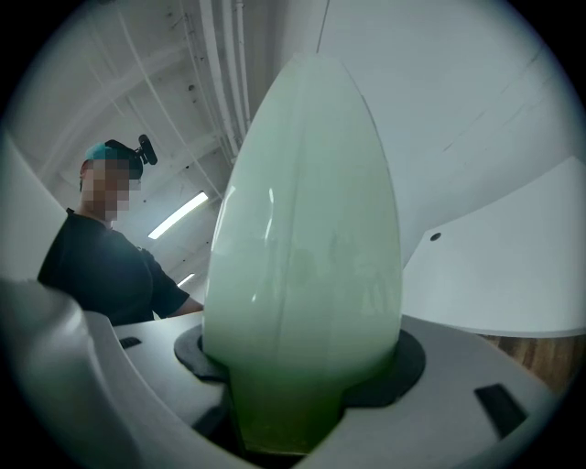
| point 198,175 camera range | 2.20 m |
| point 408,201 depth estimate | 0.85 m |
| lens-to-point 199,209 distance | 2.77 m |
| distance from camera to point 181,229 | 2.78 m |
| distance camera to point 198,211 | 2.80 m |
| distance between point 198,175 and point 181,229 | 1.45 m |
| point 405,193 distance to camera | 0.84 m |
